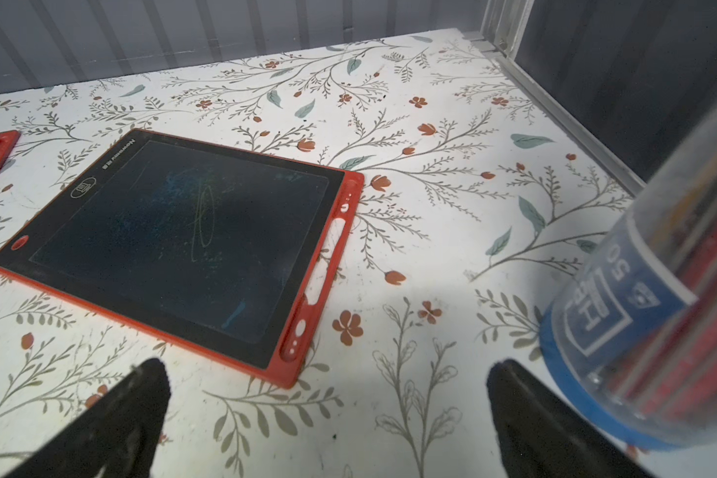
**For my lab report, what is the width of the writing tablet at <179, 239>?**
Around 6 inches

